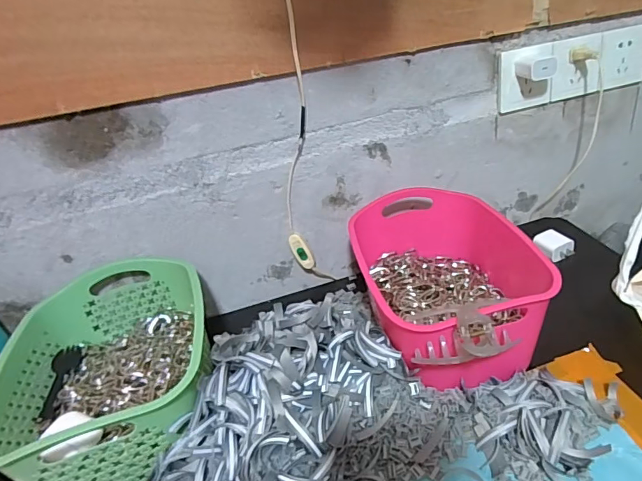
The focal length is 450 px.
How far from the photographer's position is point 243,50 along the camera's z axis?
1.725 feet

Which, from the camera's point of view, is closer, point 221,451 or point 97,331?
point 221,451

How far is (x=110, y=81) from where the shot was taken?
0.515m

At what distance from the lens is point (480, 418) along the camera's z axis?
439 mm

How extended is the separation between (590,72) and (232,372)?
0.643 meters

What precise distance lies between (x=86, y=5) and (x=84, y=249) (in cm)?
29.0

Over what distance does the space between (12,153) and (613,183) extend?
2.936ft

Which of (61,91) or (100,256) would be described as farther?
(100,256)

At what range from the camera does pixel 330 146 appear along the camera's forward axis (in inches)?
24.36

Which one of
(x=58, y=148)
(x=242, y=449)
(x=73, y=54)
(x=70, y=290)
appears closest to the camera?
(x=242, y=449)

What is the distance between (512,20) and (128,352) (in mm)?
642

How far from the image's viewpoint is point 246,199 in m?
0.638

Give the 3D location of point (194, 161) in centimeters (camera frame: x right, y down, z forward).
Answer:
(-15.2, -9.9, 59.3)

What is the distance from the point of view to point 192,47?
0.516m

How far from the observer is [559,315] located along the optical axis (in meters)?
0.554

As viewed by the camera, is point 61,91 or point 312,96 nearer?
point 61,91

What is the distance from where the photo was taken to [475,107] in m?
0.630

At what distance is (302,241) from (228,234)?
0.333 ft

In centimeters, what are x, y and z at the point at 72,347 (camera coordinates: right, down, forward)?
(-30.1, 13.2, 61.4)

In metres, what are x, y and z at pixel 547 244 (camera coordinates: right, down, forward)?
(0.347, 0.006, 0.648)

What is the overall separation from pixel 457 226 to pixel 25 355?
54.6 centimetres

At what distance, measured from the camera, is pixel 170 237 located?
0.641 meters

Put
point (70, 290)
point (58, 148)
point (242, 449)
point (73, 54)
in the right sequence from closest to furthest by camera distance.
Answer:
1. point (242, 449)
2. point (73, 54)
3. point (58, 148)
4. point (70, 290)
